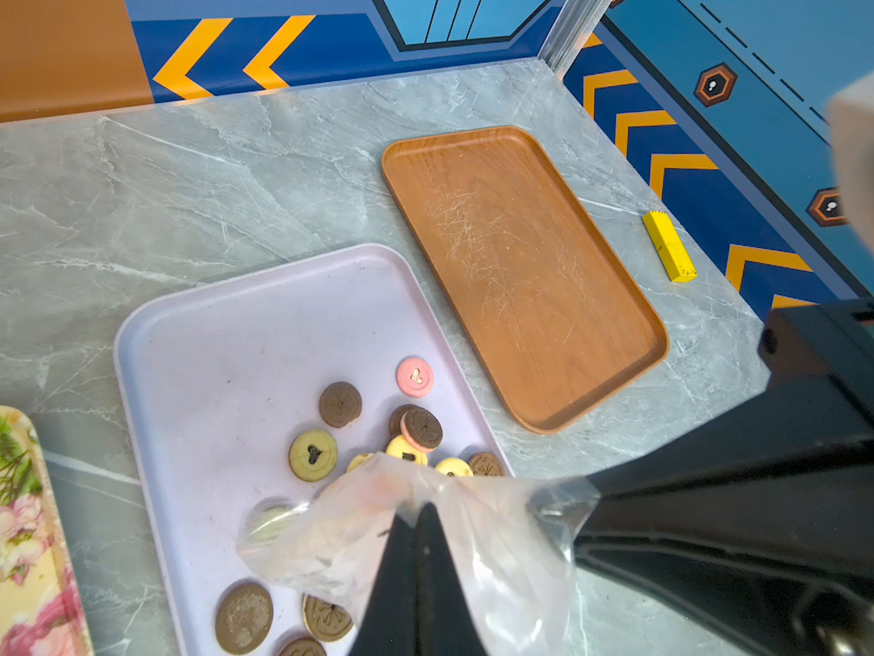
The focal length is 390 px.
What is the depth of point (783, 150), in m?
0.47
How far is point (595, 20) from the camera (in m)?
0.58
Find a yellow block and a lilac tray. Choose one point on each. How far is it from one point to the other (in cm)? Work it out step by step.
Yellow block: at (657, 222), depth ≈ 48.1 cm
Lilac tray: at (230, 353), depth ≈ 27.5 cm
Gap in the image plane ≈ 45.2 cm
Depth gap = 48.1 - 27.5 = 20.6 cm
Distance = √(gap in the image plane² + depth gap²) = √(45.2² + 20.6²) = 49.7 cm
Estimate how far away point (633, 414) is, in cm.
36.2
